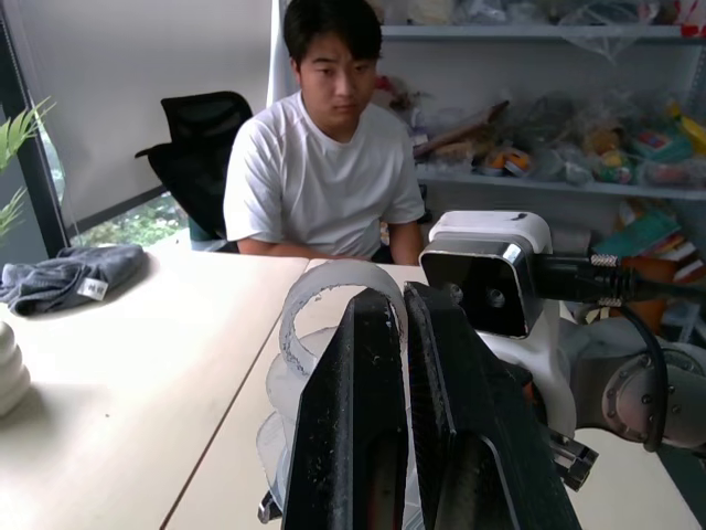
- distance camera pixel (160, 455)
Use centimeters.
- Pixel (160, 455) sits about 36.2 cm away.
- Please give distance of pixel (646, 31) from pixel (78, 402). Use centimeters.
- Somewhere around 152.0 cm.
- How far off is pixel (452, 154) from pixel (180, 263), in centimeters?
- Estimated: 107.6 cm.
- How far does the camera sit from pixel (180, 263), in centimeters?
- 70.2 cm or so.
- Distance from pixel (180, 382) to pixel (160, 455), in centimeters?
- It comes to 9.3 cm.
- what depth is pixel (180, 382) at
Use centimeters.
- Depth: 44.4 cm.
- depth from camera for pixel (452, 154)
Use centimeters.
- About 149.3 cm.
